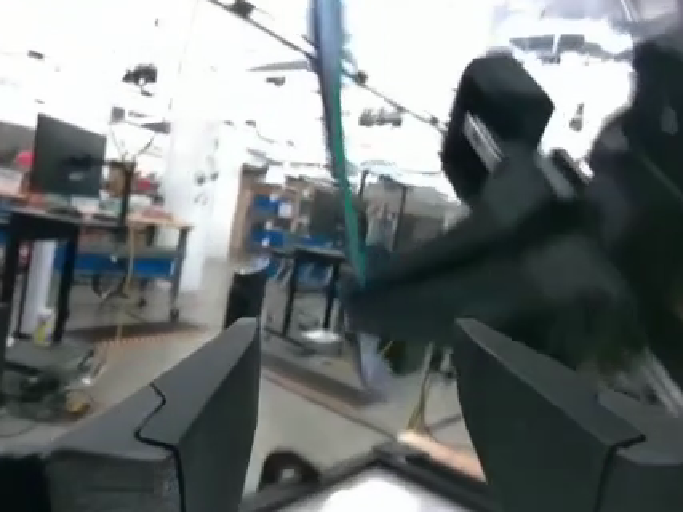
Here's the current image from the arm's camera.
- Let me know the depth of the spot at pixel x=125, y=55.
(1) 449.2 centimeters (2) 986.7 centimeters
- 1
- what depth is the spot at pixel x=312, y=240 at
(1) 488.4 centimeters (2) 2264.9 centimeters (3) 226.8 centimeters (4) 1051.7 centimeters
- 1
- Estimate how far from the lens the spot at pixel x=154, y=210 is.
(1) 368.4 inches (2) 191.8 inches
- 2
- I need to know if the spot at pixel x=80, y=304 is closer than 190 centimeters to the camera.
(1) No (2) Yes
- 1
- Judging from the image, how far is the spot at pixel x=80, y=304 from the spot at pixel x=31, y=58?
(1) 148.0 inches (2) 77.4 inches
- 2
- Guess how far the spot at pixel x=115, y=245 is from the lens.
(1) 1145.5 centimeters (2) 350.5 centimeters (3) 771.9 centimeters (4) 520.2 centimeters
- 2
